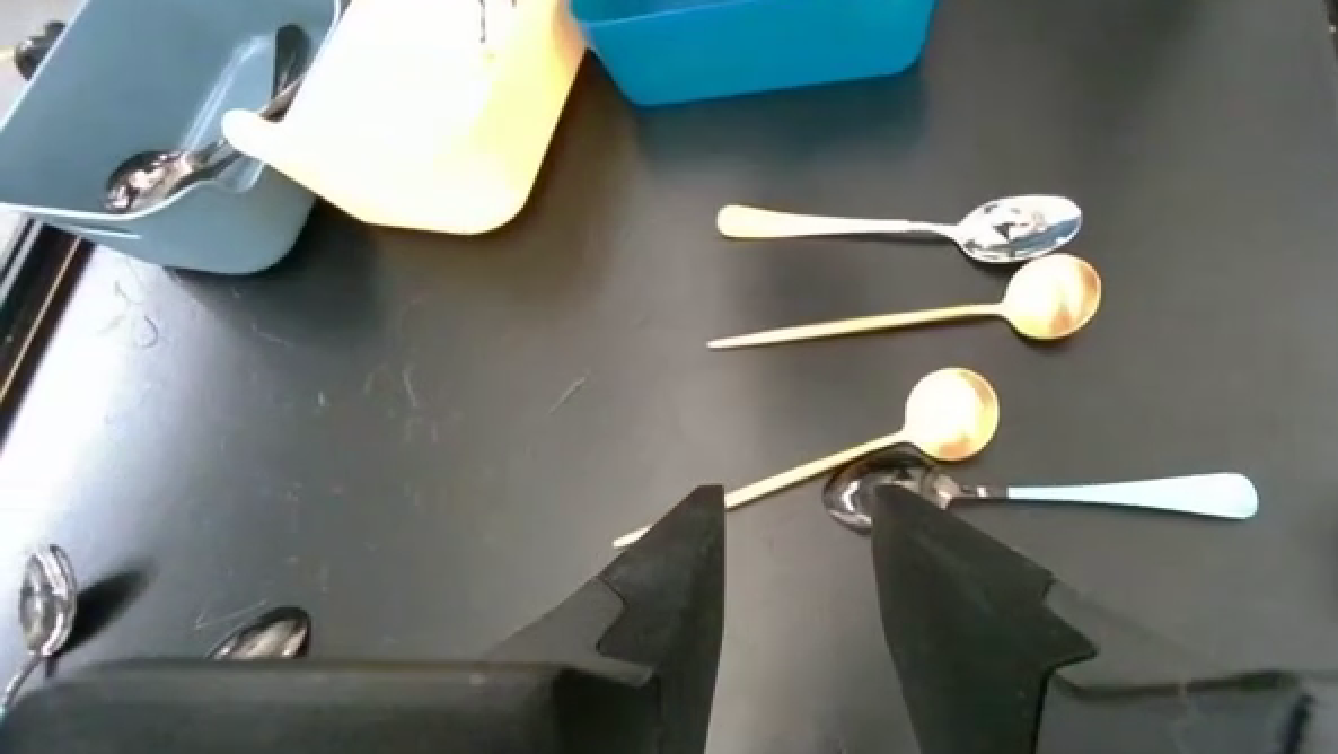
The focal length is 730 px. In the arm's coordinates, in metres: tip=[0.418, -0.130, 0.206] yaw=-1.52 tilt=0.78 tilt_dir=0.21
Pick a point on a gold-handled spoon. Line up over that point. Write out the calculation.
Gold-handled spoon: at (951, 416)
Where the gripper would land: (833, 641)
Gap right in the image ~ 0.054 m
Gap up in the image ~ 0.086 m
Image right, in the arm's axes = (cos(yaw), sin(yaw)) = (cos(-1.52), sin(-1.52)) = (0.051, -0.999)
Image up, in the arm's axes = (-sin(yaw), cos(yaw)) = (0.999, 0.051)
Move = gap right * image right + gap up * image up = 0.054 * (0.051, -0.999) + 0.086 * (0.999, 0.051) = (0.089, -0.050) m
Goal = tip + move = (0.418, -0.130) + (0.089, -0.050) = (0.507, -0.180) m
Distance to move = sqrt(0.089**2 + (-0.050)**2) = 0.102 m
Lined up to begin with (within 0.02 m)? 0.102 >= 0.02, so no
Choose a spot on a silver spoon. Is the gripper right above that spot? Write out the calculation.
Silver spoon: at (1016, 229)
Where the gripper would land: (833, 641)
Gap right in the image ~ 0.094 m
Gap up in the image ~ 0.173 m
Image right, in the arm's axes = (cos(yaw), sin(yaw)) = (cos(-1.52), sin(-1.52)) = (0.051, -0.999)
Image up, in the arm's axes = (-sin(yaw), cos(yaw)) = (0.999, 0.051)
Move = gap right * image right + gap up * image up = 0.094 * (0.051, -0.999) + 0.173 * (0.999, 0.051) = (0.178, -0.085) m
Goal = tip + move = (0.418, -0.130) + (0.178, -0.085) = (0.596, -0.215) m
Distance to move = sqrt(0.178**2 + (-0.085)**2) = 0.197 m
Lined up (within 0.02 m)? 0.197 >= 0.02, so no
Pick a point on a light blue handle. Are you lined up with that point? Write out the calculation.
Light blue handle: at (1221, 495)
Where the gripper would land: (833, 641)
Gap right in the image ~ 0.156 m
Gap up in the image ~ 0.050 m
Image right, in the arm's axes = (cos(yaw), sin(yaw)) = (cos(-1.52), sin(-1.52)) = (0.051, -0.999)
Image up, in the arm's axes = (-sin(yaw), cos(yaw)) = (0.999, 0.051)
Move = gap right * image right + gap up * image up = 0.156 * (0.051, -0.999) + 0.050 * (0.999, 0.051) = (0.058, -0.153) m
Goal = tip + move = (0.418, -0.130) + (0.058, -0.153) = (0.476, -0.283) m
Distance to move = sqrt(0.058**2 + (-0.153)**2) = 0.164 m
Lined up (within 0.02 m)? 0.164 >= 0.02, so no
